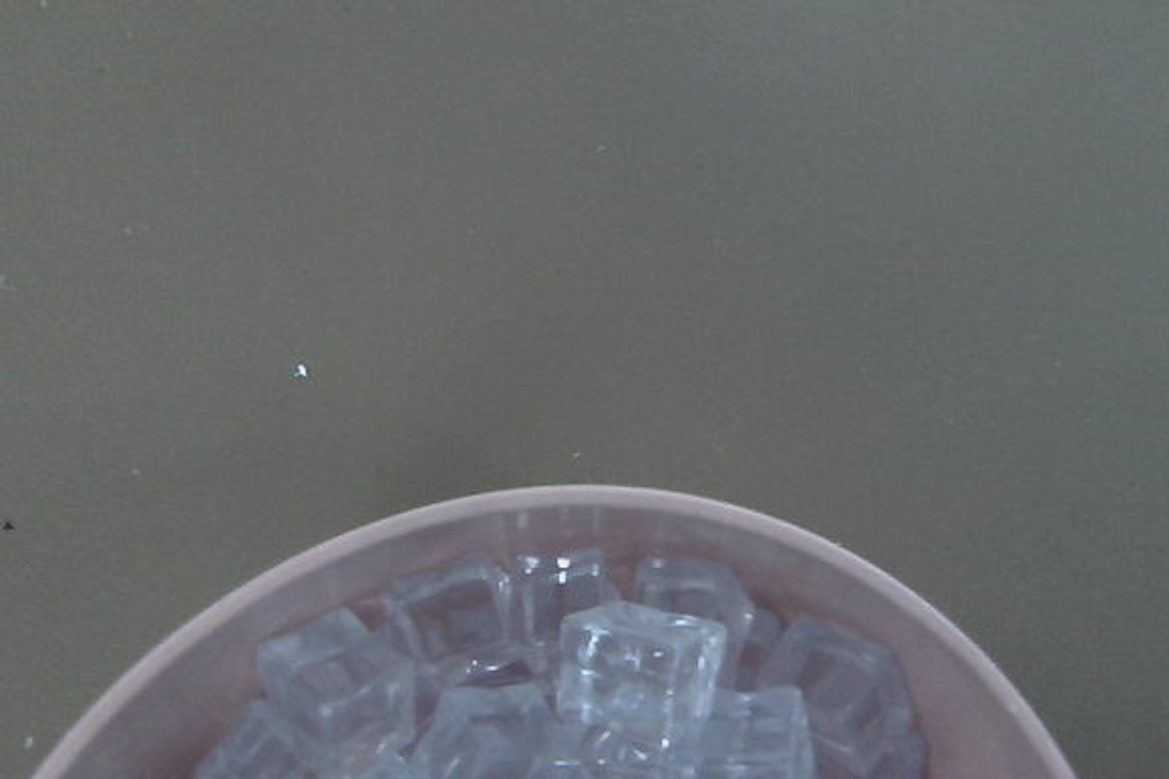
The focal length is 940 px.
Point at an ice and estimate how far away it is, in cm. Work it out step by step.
Position in the image: (337, 681)
Edge pixels: (310, 622), (377, 755)
Size in the image = sqrt((377 - 310)**2 + (755 - 622)**2) = 149 px
Physical size ~ 2.8 cm
Distance from the camera = focal length * physical size / size in the image = 940 * 2.8 / 149 = 17.7 cm
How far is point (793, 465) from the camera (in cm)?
26.0
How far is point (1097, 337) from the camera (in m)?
0.276
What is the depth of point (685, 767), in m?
0.180
